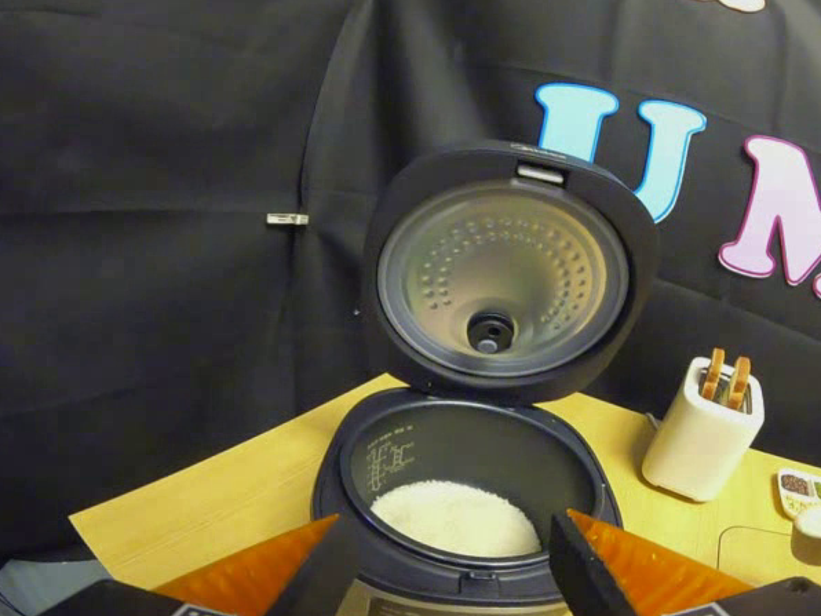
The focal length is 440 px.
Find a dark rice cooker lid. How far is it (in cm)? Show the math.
Location: (513, 237)
Endpoints: (364, 253), (646, 293)
Span in the image = √((646 − 364)² + (293 − 253)²) = 285 px
True span ≈ 22.9 cm
Depth = focal length × true span / span in the image = 440 × 22.9 / 285 = 35.4 cm
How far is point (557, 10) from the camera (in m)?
0.703
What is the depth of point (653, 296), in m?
0.733
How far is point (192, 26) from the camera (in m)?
0.533
